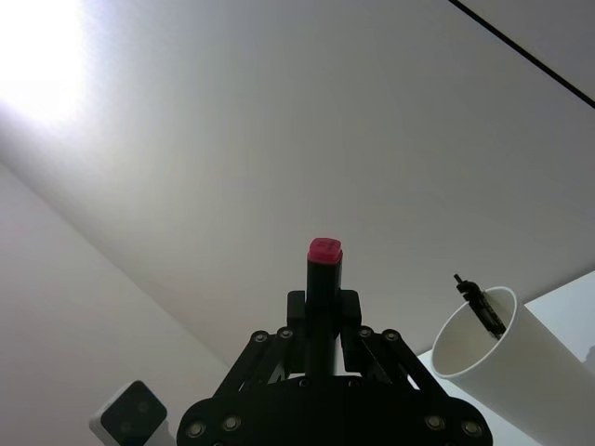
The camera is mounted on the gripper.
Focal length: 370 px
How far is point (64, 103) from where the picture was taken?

Roughly 72 centimeters

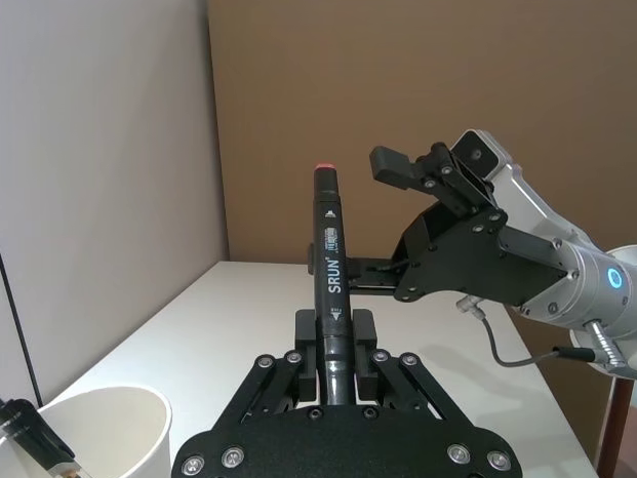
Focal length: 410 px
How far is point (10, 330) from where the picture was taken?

Roughly 38 centimeters

